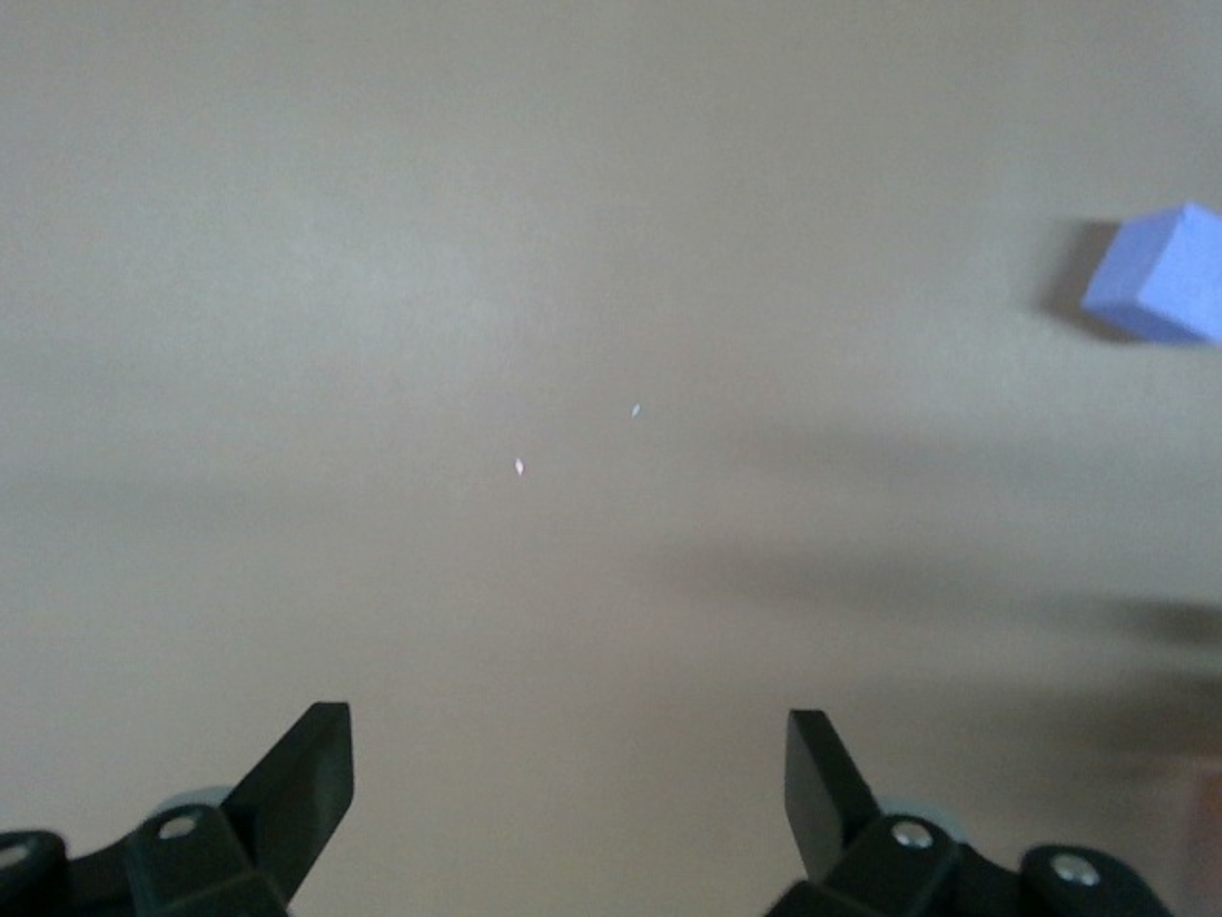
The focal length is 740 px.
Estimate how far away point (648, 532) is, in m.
0.522
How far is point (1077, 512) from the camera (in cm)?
51.5
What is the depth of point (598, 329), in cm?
50.2
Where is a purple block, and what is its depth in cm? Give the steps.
Position in the image: (1156, 285)
Edge pixels: (1152, 214), (1152, 341)
Apparent span = 341 - 214 = 127 px
Physical span ≈ 7.9 cm
Depth = focal length × physical span / apparent span = 740 × 7.9 / 127 = 46.0 cm
